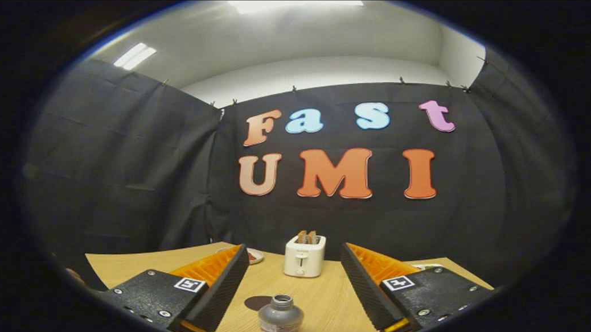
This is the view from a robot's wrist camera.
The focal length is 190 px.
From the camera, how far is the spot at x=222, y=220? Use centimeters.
103.3 cm.

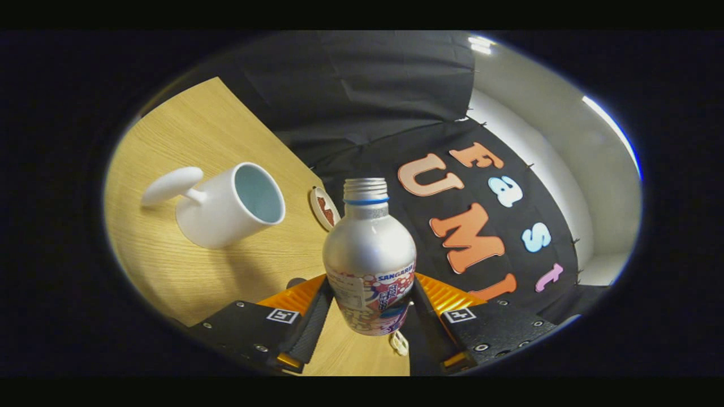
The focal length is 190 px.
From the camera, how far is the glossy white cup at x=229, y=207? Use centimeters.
11.8 cm.

